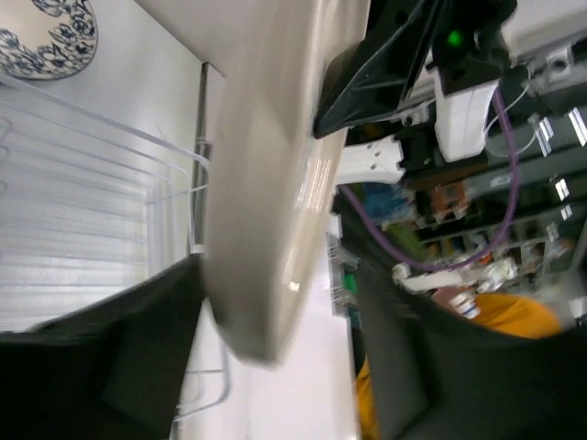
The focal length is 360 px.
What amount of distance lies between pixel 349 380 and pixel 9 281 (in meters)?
0.822

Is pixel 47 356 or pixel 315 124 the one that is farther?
pixel 315 124

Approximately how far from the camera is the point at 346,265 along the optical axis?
3.649 feet

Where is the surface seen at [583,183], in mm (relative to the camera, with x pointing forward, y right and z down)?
(3514, 2863, -390)

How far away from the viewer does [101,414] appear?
72 millimetres

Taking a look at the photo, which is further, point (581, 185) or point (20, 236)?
point (581, 185)

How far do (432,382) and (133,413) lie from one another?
68mm

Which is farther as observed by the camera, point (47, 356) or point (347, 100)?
point (347, 100)

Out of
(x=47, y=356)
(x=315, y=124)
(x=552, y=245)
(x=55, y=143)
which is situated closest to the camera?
(x=47, y=356)

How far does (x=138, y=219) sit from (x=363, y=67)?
0.407m

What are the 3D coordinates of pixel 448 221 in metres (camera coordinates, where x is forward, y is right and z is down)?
(4.628, 1.990, -0.025)

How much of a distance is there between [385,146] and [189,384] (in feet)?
1.498

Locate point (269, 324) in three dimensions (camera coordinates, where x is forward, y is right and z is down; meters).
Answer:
(0.114, -0.008, 0.032)

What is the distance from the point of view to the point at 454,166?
0.528m

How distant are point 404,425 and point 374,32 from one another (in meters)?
0.200

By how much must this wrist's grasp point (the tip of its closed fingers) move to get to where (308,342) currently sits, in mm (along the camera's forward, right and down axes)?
(674, 40, 256)

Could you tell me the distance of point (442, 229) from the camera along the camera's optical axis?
463.8 centimetres

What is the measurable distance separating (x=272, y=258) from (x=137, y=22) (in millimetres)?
662

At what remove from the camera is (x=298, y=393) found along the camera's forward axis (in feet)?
2.420

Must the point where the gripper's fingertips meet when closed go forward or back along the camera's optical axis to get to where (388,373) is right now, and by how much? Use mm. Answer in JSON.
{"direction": "back", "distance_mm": 56}

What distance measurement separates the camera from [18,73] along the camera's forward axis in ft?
1.227

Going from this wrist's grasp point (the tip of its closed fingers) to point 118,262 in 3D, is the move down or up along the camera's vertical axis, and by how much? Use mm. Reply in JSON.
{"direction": "down", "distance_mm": 34}

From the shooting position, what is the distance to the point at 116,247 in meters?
0.468

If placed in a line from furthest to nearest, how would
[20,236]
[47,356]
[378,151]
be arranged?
1. [378,151]
2. [20,236]
3. [47,356]

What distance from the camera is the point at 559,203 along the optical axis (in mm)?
3632

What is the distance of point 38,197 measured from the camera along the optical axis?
15.75 inches

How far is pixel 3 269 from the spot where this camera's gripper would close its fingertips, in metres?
0.351
